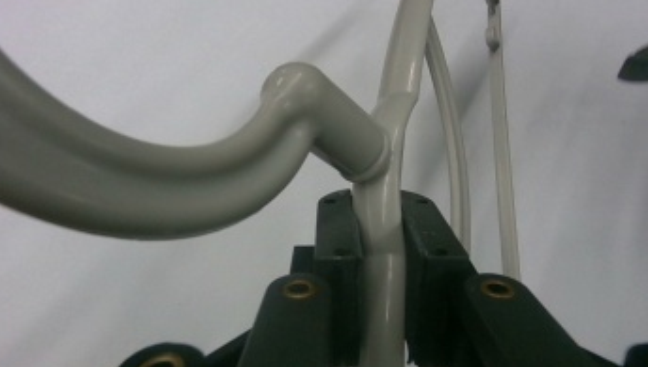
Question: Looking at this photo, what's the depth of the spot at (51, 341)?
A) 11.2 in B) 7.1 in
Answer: B) 7.1 in

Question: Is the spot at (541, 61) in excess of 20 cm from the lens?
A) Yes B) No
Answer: A) Yes

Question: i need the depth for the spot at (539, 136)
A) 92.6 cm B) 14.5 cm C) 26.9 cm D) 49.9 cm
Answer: C) 26.9 cm

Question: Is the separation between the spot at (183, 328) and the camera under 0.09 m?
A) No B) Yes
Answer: A) No

